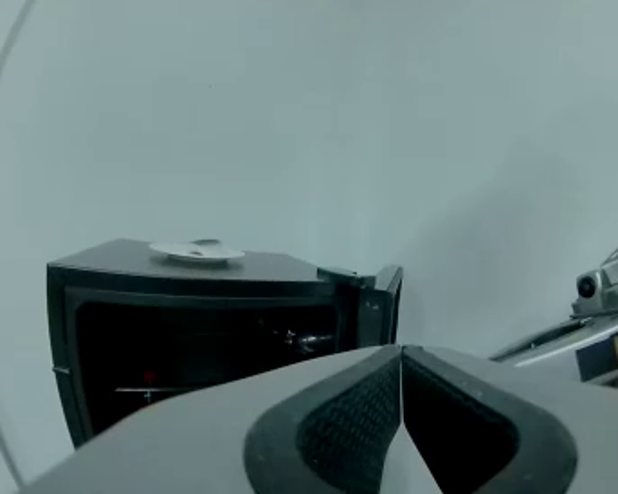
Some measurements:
point (408,211) depth estimate: 71.0 centimetres
lens-to-point (182,53) distance: 58.3 centimetres
point (208,287) camera range: 31.3 centimetres
real distance point (586,85) to point (208,287): 83.1 centimetres
3D distance between point (510,338) and point (399,49): 93.5 centimetres
point (429,44) camera depth: 65.1 centimetres
point (408,211)–point (182,53) distance: 71.5 centimetres
